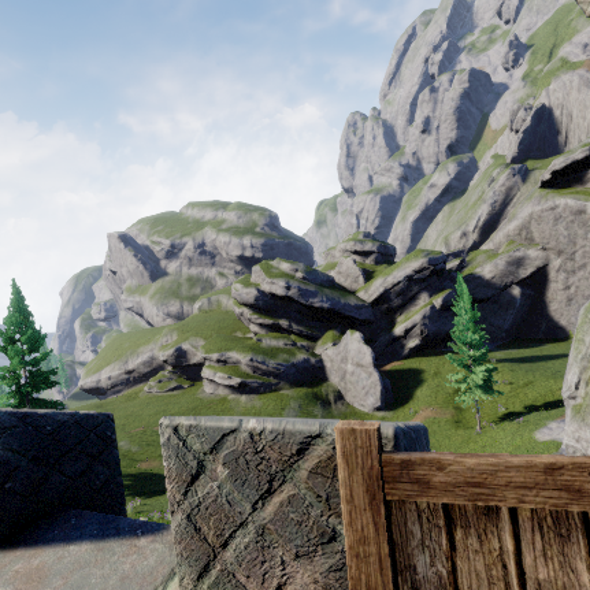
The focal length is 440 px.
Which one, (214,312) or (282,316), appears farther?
(214,312)

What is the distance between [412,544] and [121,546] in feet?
7.67

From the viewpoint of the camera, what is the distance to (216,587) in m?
2.49

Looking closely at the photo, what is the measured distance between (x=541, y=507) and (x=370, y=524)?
0.57m

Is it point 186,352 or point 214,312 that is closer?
point 186,352

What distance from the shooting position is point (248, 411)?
48209mm

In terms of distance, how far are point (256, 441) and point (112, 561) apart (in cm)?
159

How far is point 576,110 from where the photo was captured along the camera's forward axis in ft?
253

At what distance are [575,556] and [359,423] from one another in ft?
2.54

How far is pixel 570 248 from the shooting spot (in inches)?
2256

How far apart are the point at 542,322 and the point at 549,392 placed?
21.4 metres

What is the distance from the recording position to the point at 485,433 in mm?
39245

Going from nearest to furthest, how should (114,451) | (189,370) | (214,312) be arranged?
(114,451) < (189,370) < (214,312)

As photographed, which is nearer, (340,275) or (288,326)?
(288,326)

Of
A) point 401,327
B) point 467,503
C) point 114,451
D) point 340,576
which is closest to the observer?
point 467,503

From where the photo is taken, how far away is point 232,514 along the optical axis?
241 centimetres

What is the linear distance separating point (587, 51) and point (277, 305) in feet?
244

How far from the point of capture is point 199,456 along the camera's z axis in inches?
96.0

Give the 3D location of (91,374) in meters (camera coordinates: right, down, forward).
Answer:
(-31.33, 12.02, 64.40)

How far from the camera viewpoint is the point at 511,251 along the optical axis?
61.0 meters

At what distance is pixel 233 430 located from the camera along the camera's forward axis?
2349mm

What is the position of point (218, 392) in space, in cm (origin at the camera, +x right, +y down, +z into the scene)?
(-965, 1173, 5338)

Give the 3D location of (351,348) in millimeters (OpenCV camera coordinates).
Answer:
(6202, 6108, 52847)
